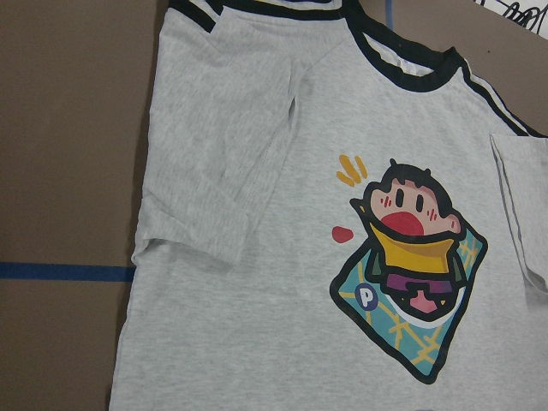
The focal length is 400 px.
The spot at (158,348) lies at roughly 26.5 cm from the camera.
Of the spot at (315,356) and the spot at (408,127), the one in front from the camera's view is the spot at (315,356).
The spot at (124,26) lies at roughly 31.0 cm from the camera.
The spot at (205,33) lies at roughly 34.1 cm from the camera.
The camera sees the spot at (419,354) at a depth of 36.7 cm.
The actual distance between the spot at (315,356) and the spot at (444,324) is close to 15.2 cm.
